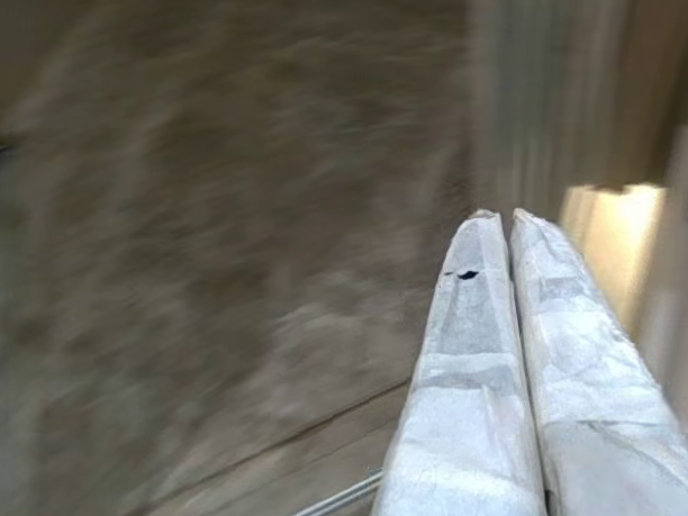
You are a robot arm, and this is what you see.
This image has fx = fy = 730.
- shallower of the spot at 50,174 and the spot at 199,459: The spot at 199,459
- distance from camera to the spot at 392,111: 104 centimetres
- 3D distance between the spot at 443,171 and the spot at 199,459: 47 centimetres
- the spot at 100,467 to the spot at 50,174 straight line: 43 centimetres
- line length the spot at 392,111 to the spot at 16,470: 64 centimetres
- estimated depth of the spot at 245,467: 79 centimetres
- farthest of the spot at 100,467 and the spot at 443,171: The spot at 443,171
